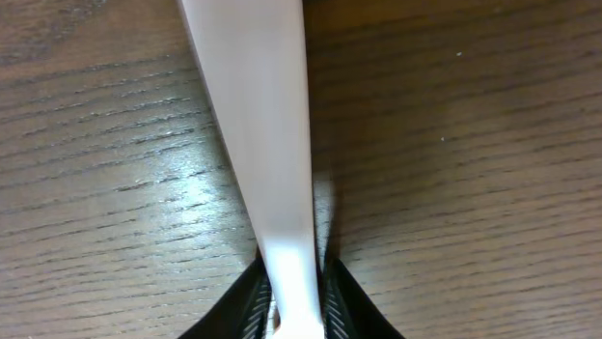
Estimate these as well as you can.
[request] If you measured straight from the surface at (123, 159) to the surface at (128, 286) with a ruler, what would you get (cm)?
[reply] 4.6 cm
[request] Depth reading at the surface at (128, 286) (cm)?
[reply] 10.0 cm
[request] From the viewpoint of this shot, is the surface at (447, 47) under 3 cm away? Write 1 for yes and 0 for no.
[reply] 0
